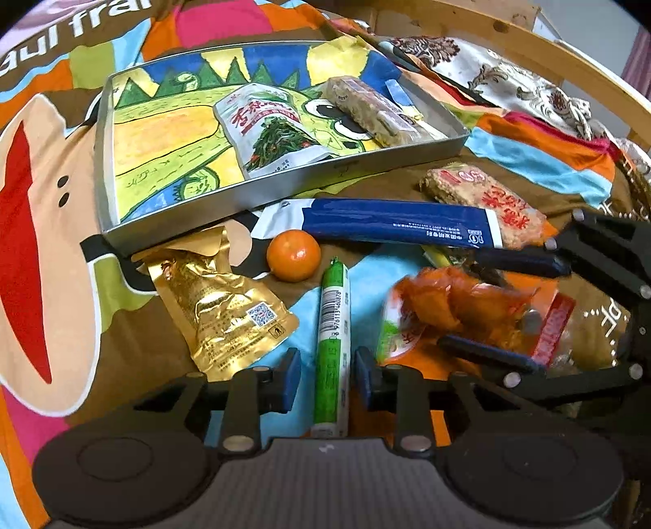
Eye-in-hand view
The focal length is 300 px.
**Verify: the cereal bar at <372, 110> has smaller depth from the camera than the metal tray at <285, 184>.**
No.

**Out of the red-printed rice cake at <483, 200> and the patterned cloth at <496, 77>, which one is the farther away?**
The patterned cloth.

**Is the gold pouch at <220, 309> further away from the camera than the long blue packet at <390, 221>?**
No.

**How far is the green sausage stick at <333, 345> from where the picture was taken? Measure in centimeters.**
14.5 centimeters.

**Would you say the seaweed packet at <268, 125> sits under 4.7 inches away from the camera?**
No.

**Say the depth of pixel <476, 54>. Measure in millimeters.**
321 millimeters.

